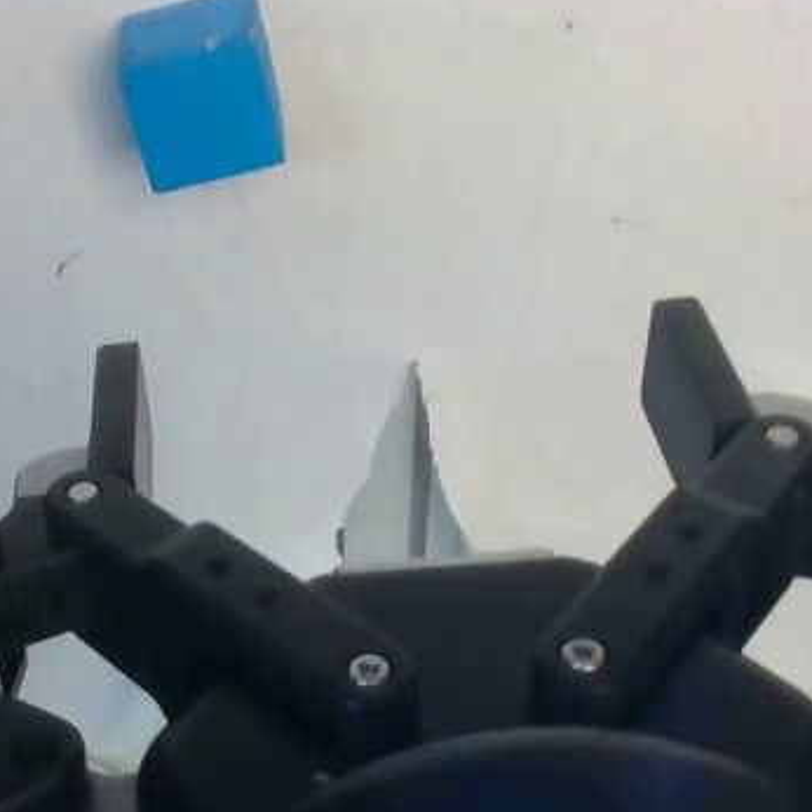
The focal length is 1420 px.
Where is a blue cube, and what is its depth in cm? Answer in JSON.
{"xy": [193, 59], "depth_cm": 48.7}
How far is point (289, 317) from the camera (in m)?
0.613
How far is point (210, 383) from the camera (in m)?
0.635
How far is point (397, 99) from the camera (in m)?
0.550
